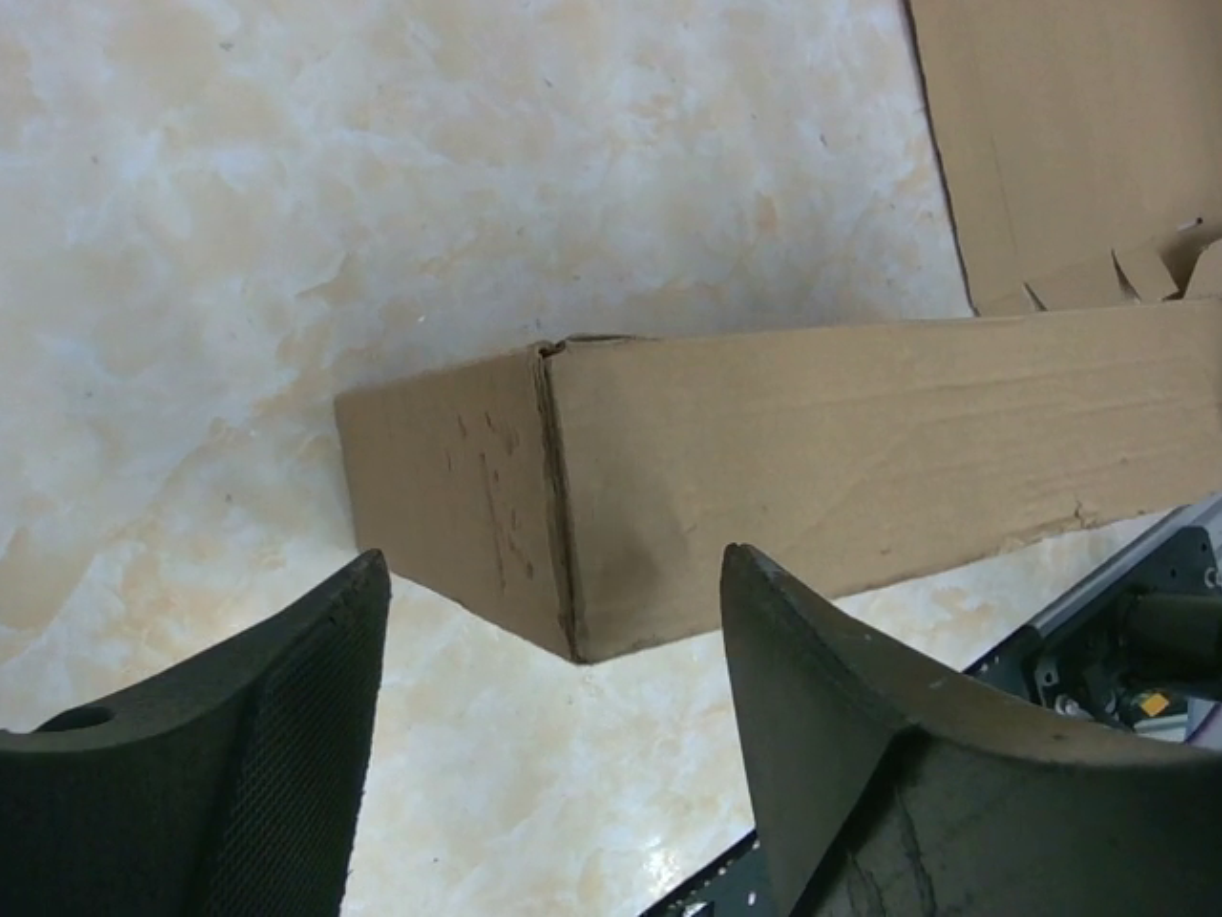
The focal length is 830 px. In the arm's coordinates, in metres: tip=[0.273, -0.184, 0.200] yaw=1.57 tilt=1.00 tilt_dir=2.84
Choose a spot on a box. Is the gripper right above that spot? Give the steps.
Box: at (892, 449)
Where the gripper would land: (533, 562)
Error right in the image ~ 0.085 m
Error up in the image ~ 0.024 m
Image right, in the arm's axes = (cos(yaw), sin(yaw)) = (cos(1.57), sin(1.57)) = (0.001, 1.000)
Image up, in the arm's axes = (-sin(yaw), cos(yaw)) = (-1.000, 0.001)
Move = error right * image right + error up * image up = 0.085 * (0.001, 1.000) + 0.024 * (-1.000, 0.001) = (-0.024, 0.085) m
Goal = tip + move = (0.273, -0.184) + (-0.024, 0.085) = (0.249, -0.099) m
Distance to move = sqrt((-0.024)**2 + 0.085**2) = 0.088 m
Lined up (within 0.02 m)? 0.088 >= 0.02, so no
